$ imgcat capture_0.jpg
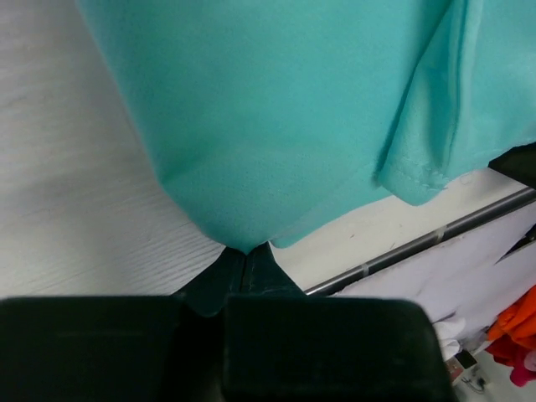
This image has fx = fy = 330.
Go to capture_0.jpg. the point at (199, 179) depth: 11.7cm
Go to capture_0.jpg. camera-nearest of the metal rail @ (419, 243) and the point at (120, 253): The point at (120, 253)
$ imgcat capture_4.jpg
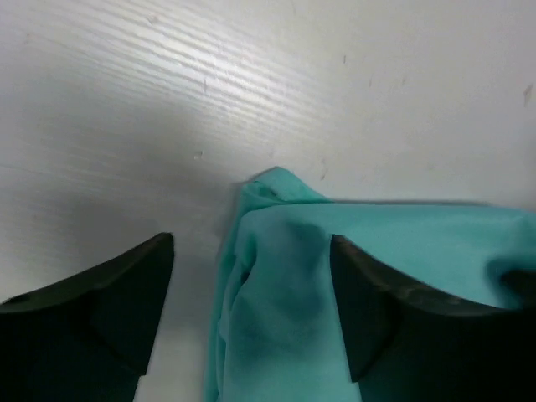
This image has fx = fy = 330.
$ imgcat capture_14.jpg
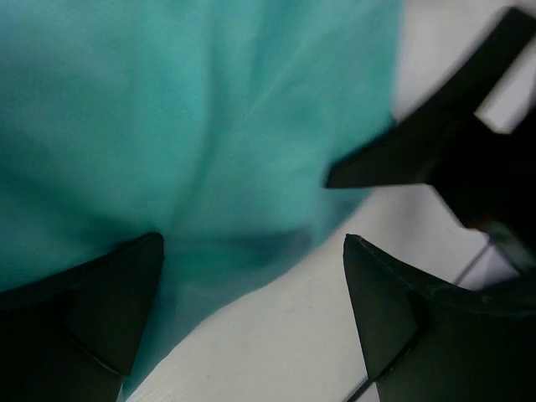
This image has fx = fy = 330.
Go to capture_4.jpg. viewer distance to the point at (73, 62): 13.5cm
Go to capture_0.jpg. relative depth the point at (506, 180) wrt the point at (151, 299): 19.0cm
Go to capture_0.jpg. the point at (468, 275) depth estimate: 32.9cm
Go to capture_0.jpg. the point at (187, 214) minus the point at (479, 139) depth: -3.2cm
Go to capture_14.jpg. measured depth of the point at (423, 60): 26.1cm
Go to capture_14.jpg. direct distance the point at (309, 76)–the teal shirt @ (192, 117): 6.9cm
